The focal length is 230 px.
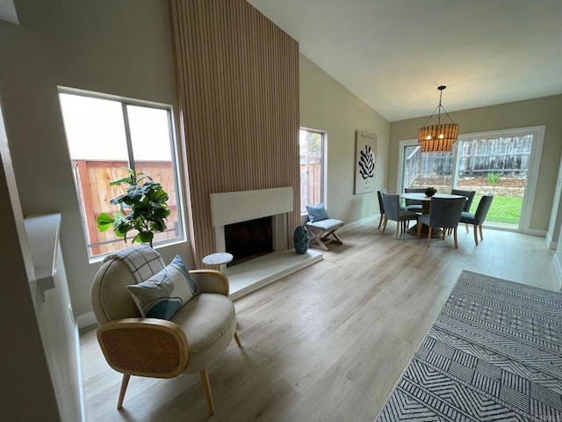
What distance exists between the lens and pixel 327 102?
14.1ft

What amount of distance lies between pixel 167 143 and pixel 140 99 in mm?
501

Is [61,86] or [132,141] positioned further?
[132,141]

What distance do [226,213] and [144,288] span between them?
1.62 metres

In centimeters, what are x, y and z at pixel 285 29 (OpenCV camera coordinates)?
(7, -258, 329)

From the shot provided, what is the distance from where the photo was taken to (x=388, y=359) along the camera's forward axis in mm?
1735

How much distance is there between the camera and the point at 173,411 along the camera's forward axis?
139cm

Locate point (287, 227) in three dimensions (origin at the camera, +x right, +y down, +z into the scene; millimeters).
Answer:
(109, 268, 3812)

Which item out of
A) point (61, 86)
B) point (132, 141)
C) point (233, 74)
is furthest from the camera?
point (233, 74)

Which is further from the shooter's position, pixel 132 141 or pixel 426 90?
pixel 426 90

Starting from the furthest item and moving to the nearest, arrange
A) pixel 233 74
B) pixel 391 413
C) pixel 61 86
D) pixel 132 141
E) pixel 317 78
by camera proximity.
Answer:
pixel 317 78, pixel 233 74, pixel 132 141, pixel 61 86, pixel 391 413

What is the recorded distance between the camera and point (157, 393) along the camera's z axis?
1.51 meters

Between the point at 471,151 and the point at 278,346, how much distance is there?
18.9ft

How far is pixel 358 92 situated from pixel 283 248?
11.7ft

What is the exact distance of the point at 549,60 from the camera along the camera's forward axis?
10.3 feet

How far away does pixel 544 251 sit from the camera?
3.72m

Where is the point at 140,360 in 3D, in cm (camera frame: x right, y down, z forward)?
(-81, 86, 133)

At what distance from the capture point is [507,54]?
308 centimetres

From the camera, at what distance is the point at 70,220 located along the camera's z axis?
2.03 meters

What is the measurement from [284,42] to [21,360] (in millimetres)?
4051

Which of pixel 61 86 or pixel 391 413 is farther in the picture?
pixel 61 86

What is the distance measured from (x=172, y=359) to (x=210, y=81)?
2.71 m

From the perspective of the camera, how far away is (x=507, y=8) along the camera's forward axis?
2424mm
